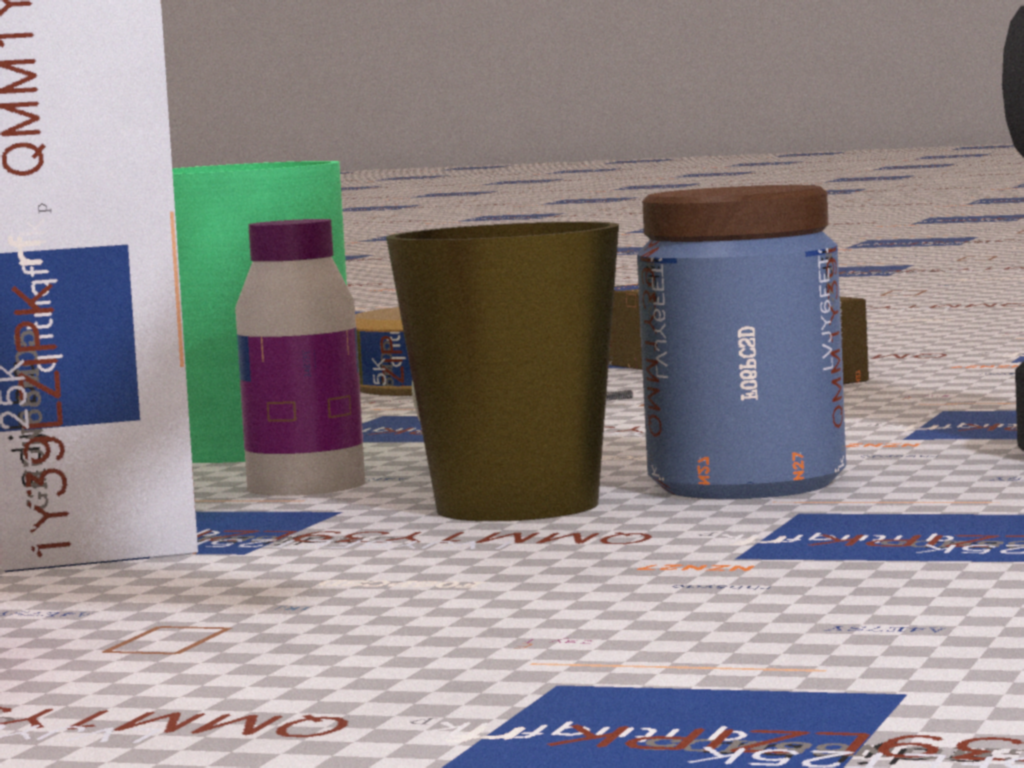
For the bottle at pixel [298, 364], the width is 4.2 centimeters.
The maximum extent of the jar at pixel [741, 342] is roughly 10.5 centimeters.
For the jar at pixel [741, 342], the width is 6.7 centimeters.
